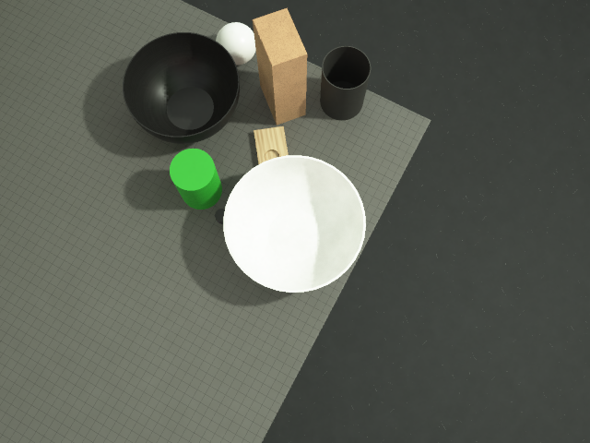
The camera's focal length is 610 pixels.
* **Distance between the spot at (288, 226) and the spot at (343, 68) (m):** 0.255 m
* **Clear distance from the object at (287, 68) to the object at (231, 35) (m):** 0.034 m
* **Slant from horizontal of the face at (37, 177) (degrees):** 0°
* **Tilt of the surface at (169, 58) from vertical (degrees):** 30°
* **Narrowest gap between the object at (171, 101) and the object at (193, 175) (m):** 0.021 m
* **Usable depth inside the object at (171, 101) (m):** 0.079 m
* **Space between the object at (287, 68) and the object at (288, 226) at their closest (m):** 0.083 m
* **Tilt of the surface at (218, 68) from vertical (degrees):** 34°
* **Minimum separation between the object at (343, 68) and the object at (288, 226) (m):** 0.100 m
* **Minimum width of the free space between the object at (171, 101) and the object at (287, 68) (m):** 0.032 m
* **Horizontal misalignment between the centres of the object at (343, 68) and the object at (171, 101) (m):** 0.237 m
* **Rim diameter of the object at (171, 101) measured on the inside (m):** 0.164 m
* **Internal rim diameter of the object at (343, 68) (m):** 0.066 m
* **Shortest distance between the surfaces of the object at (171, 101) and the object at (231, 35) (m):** 0.011 m
